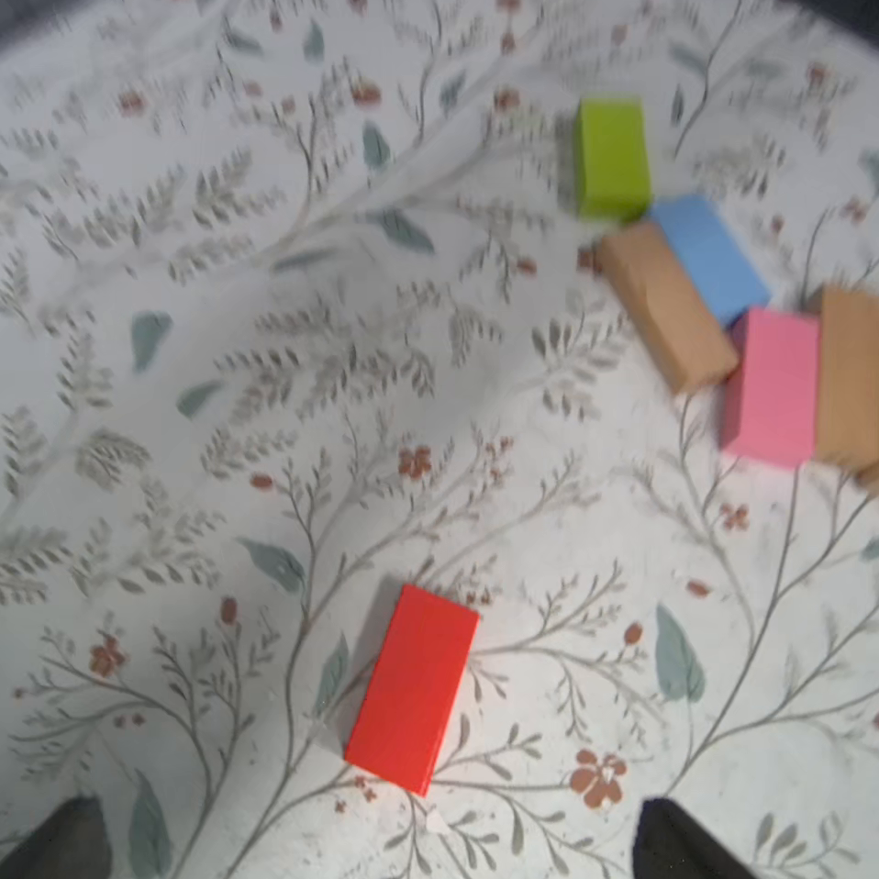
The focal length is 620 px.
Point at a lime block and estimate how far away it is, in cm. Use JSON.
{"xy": [612, 158], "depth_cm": 29.2}
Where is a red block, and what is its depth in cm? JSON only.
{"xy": [410, 686], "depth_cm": 21.3}
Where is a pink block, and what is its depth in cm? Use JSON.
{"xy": [773, 386], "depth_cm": 24.7}
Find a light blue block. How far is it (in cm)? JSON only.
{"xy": [708, 258], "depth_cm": 27.0}
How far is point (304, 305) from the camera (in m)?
0.285
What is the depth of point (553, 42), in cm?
34.2
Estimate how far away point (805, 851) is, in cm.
20.4
